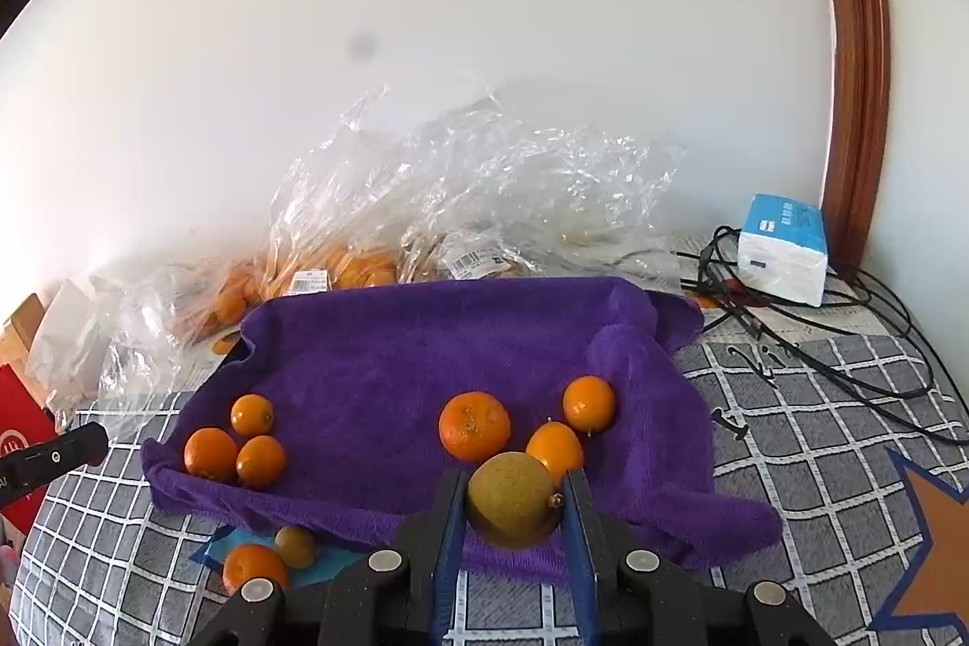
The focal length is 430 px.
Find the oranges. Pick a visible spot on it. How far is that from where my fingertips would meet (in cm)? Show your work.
Where the fingertips would meet: pixel (517, 490), depth ≈ 12.9 cm
Oranges: pixel (474, 426), depth ≈ 23.0 cm
Forward = object depth − fingertip depth = 23.0 − 12.9 = 10.1 cm
Right of the fingertips ≈ -2.2 cm
Down from the fingertips ≈ -0.8 cm
Total distance = √(forward² + right² + down²) = √(10.1² + (-2.2)² + (-0.8)²) = 10.4 cm
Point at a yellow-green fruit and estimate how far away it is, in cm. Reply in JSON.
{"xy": [510, 500], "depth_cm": 10.4}
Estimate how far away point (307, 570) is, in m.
0.202
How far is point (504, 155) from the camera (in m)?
0.363
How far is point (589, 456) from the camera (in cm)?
23.6
